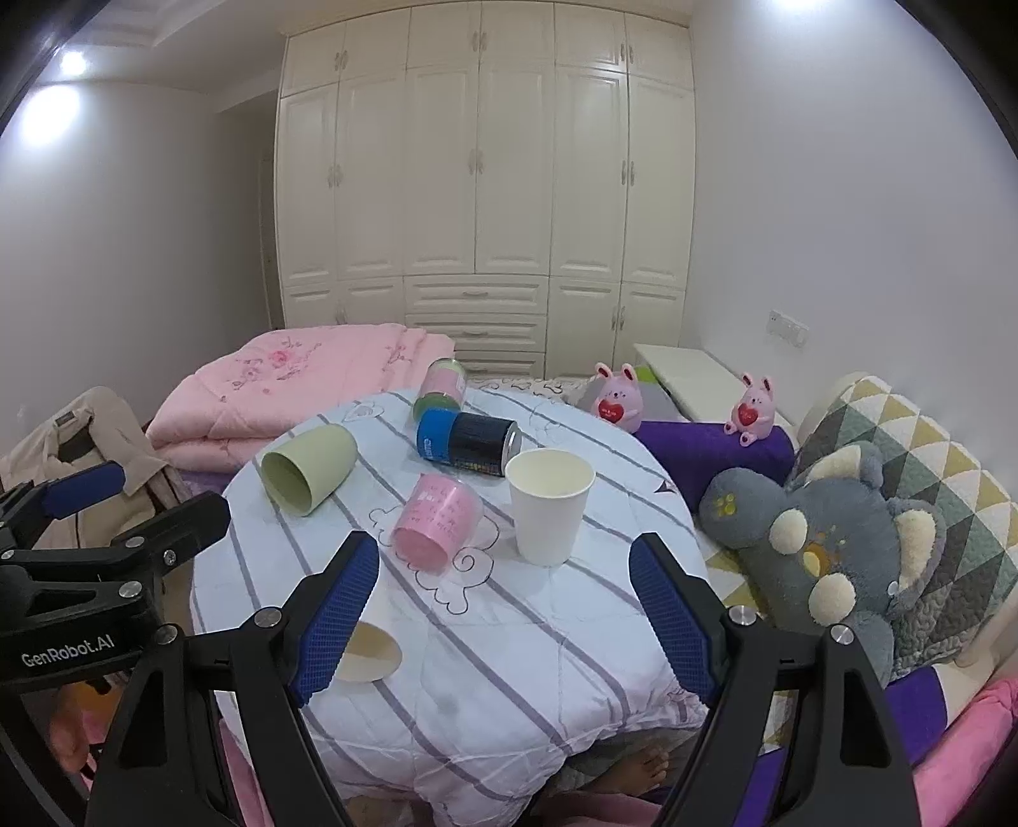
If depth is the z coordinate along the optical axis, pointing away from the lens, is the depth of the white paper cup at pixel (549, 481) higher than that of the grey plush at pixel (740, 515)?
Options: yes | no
no
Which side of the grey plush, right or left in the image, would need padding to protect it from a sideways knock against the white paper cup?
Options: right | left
left
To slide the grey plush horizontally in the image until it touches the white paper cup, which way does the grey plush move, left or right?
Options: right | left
left
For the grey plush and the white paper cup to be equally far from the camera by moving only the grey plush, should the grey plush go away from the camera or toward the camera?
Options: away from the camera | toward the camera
toward the camera
